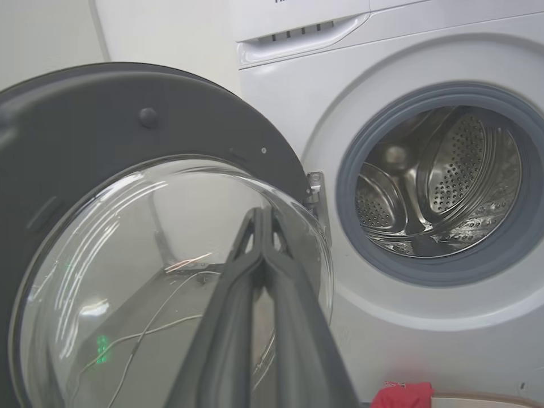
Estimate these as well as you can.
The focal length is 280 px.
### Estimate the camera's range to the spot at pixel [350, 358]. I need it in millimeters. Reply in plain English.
The range from the camera to the spot at pixel [350, 358] is 567 millimeters.

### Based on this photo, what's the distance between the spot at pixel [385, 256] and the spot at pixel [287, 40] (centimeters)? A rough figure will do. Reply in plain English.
The straight-line distance between the spot at pixel [385, 256] and the spot at pixel [287, 40] is 40 centimeters.

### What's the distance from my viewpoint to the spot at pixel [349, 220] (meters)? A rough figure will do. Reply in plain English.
Relative to the camera, the spot at pixel [349, 220] sits at a depth of 0.49 meters.

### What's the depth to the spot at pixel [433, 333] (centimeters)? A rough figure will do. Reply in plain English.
Along the camera's viewing axis, the spot at pixel [433, 333] is 51 centimeters out.

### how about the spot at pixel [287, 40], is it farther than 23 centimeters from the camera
yes

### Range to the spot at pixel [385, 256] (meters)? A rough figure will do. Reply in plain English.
Along the camera's viewing axis, the spot at pixel [385, 256] is 0.51 meters out.

